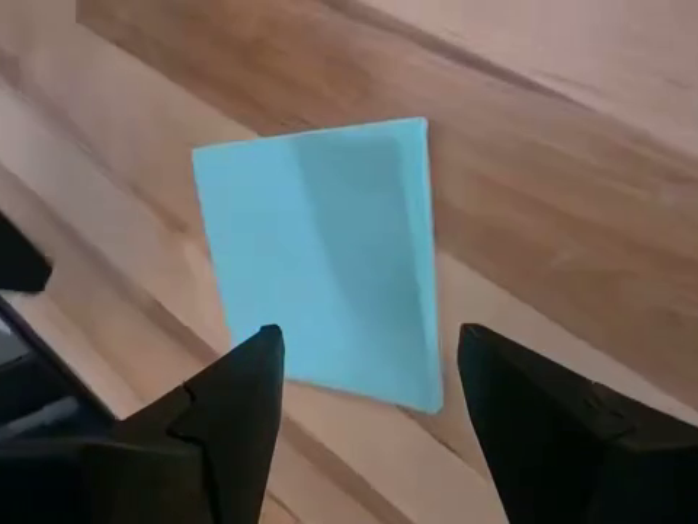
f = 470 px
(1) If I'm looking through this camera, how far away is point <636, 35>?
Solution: ~8.9 cm
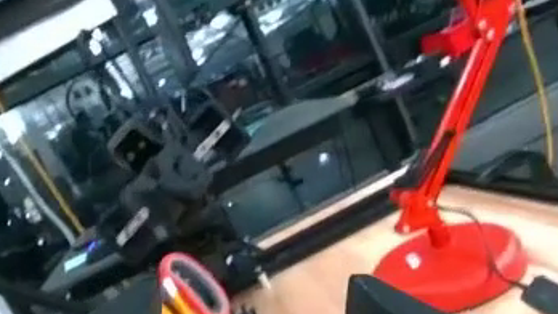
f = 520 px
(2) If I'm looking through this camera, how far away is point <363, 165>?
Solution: ~340.0 cm
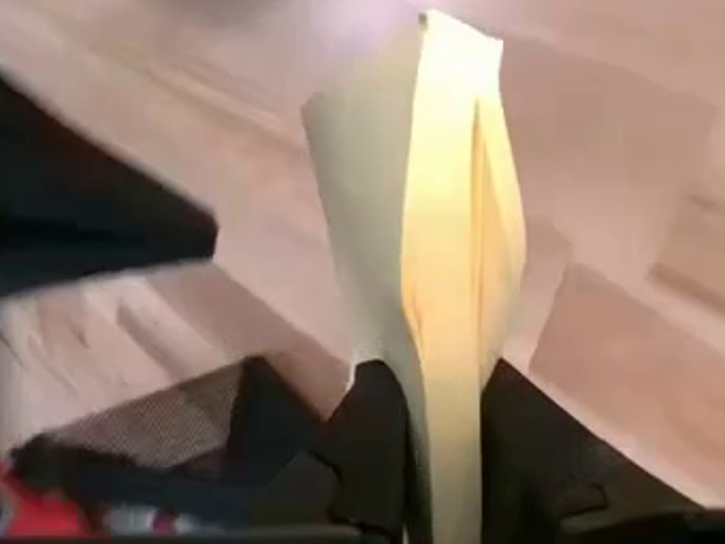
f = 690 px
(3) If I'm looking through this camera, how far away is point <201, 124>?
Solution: ~29.7 cm
